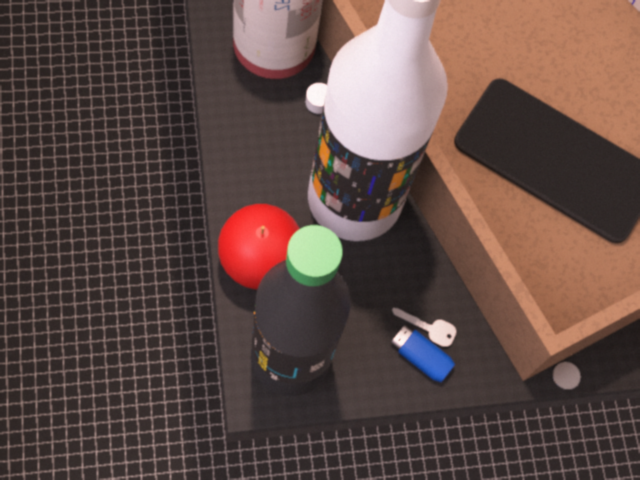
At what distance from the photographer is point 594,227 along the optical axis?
2.816ft

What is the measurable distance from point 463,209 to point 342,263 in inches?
4.38

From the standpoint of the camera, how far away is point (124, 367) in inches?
62.67

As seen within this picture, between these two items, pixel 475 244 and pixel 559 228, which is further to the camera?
pixel 559 228

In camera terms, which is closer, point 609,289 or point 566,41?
point 609,289

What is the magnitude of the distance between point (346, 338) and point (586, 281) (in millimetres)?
196

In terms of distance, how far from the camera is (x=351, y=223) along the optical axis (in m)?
0.816

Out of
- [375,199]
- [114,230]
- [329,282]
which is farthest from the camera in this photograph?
[114,230]

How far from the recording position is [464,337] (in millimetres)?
828

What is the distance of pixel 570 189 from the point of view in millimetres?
867

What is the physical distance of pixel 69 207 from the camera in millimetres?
1673

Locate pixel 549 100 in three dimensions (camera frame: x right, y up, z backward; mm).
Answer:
(192, 117, -904)

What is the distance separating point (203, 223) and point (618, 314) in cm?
100.1

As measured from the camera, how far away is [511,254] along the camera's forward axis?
2.796 ft

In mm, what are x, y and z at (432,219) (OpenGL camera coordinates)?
(88, 16, -847)

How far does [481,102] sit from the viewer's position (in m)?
0.889

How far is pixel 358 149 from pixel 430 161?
0.111 meters

